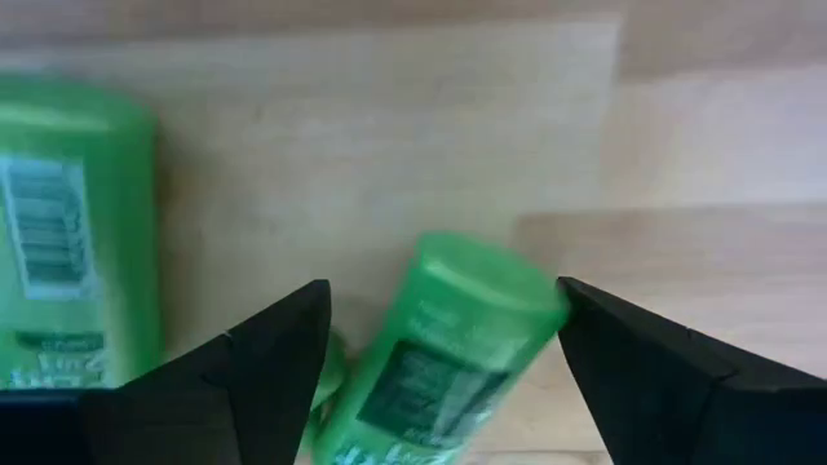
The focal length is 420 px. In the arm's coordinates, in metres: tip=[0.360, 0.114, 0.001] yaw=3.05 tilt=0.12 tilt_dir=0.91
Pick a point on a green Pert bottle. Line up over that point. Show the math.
Green Pert bottle: at (478, 314)
Where the gripper would land: (452, 303)
Gap right in the picture ≈ 0.005 m
Gap up in the picture ≈ 0.010 m, after correcting for the viewing angle (in raw pixels, the point is below the landing spot)
Picture right, in the arm's axes = (cos(yaw), sin(yaw)) = (cos(3.05), sin(3.05)) = (-0.996, 0.091)
Picture up, in the arm's axes = (-sin(yaw), cos(yaw)) = (-0.091, -0.996)
Move = gap right × picture right + gap up × picture up = 0.005 × (-0.996, 0.091) + 0.010 × (-0.091, -0.996) = (-0.006, -0.010) m
New position = tip + move = (0.360, 0.114) + (-0.006, -0.010) = (0.354, 0.104) m
Distance to move = √((-0.006)² + (-0.010)²) = 0.012 m
Already lined up (within 0.02 m)? 0.012 < 0.02, so yes
